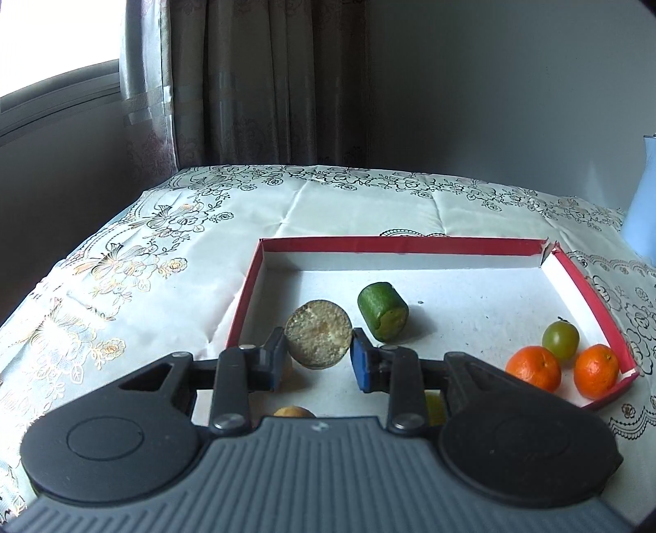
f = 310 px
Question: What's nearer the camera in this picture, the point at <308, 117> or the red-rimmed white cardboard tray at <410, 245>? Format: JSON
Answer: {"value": "red-rimmed white cardboard tray at <410, 245>"}

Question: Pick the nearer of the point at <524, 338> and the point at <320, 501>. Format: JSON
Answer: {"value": "point at <320, 501>"}

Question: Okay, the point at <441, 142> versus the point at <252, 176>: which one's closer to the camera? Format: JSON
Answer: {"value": "point at <252, 176>"}

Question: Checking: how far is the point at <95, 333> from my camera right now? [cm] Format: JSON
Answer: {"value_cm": 21.6}

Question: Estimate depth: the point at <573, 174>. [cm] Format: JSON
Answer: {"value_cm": 77.5}

